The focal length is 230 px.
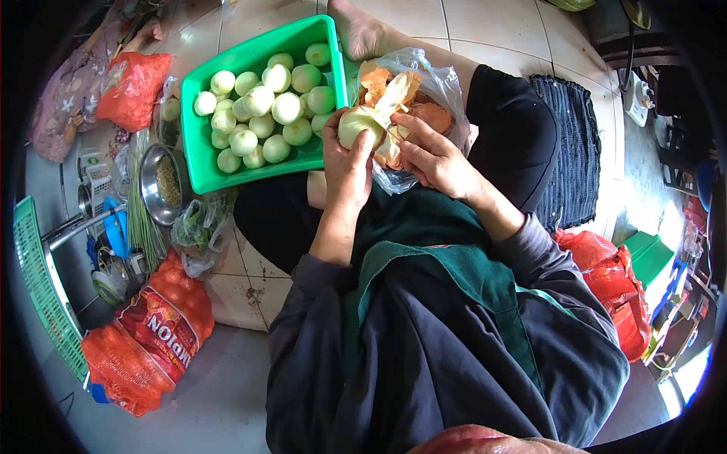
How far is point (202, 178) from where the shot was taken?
417mm

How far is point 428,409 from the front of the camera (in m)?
0.12

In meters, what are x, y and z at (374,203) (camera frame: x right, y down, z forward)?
(0.007, -0.058, 0.435)

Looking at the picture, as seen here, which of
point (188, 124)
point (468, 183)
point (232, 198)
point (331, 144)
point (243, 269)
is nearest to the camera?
point (468, 183)

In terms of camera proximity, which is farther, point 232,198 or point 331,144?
point 232,198

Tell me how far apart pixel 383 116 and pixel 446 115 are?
156 millimetres

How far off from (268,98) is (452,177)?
367 millimetres

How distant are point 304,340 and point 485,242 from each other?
0.980 feet

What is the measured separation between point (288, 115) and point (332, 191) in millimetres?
215

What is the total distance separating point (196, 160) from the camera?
0.41 metres

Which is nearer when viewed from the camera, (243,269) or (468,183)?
(468,183)

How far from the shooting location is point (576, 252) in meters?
0.42

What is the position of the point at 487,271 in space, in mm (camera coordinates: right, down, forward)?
(138, 44, 248)

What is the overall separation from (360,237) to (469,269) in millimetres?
225

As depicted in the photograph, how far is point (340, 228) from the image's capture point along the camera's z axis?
312 millimetres

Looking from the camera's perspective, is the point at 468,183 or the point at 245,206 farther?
the point at 245,206

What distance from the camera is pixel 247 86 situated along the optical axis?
0.39m

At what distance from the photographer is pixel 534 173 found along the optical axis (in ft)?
0.96

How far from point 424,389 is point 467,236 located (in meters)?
0.28

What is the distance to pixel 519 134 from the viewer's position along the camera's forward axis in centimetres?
27.5

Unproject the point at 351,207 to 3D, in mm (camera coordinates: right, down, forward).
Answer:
(-26, -35, 303)

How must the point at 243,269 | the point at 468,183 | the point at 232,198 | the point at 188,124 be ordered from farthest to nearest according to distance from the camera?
the point at 243,269
the point at 232,198
the point at 188,124
the point at 468,183

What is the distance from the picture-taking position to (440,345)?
162 mm
